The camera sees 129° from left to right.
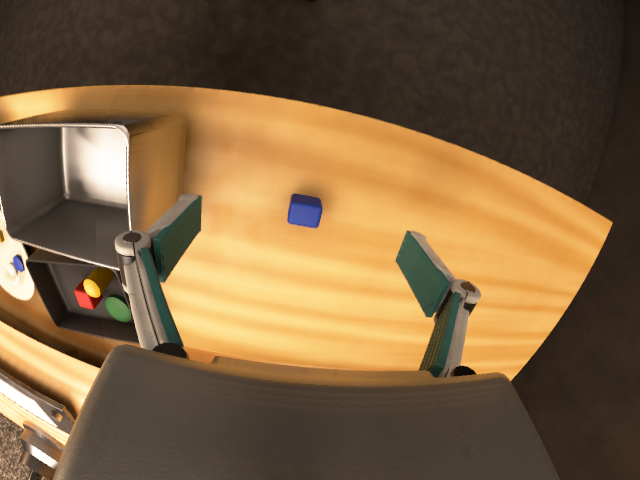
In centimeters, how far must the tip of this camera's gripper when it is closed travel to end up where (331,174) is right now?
6.6

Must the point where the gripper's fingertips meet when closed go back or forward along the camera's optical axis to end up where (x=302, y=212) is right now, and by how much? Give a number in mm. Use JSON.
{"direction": "forward", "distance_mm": 31}

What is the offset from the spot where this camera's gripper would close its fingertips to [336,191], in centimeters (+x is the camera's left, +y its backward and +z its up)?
(-2.2, -5.0, 3.4)

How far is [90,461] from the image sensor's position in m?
0.02

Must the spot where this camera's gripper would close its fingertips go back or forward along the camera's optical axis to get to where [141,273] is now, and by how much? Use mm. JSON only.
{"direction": "back", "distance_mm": 83}

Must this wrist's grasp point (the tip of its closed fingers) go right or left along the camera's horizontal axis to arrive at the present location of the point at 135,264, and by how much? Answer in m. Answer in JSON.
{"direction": "left", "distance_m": 0.066}

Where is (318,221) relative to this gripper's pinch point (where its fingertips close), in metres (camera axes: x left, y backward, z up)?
(-0.008, -0.035, 0.009)

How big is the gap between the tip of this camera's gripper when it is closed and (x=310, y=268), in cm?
8.7

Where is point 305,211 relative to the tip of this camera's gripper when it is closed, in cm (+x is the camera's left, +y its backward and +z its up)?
(0.1, -3.0, 1.6)

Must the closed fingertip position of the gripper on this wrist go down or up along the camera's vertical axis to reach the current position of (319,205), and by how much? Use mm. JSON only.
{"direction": "up", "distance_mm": 21}

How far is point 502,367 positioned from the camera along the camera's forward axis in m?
0.37

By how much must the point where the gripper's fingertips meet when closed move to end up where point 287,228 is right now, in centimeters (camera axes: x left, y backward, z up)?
(1.7, -6.2, 0.5)

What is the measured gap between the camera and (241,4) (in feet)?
2.19

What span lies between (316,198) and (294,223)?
0.091ft

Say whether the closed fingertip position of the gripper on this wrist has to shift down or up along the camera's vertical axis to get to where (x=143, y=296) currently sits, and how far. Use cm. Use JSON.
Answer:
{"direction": "down", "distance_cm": 2.4}

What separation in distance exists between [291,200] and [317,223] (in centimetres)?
2.5

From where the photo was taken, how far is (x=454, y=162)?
0.21m

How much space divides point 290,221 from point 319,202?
0.086 ft

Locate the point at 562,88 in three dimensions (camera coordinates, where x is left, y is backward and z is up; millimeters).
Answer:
(-1068, -803, 667)

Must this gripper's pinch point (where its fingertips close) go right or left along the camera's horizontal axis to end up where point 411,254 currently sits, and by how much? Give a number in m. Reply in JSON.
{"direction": "right", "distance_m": 0.066}
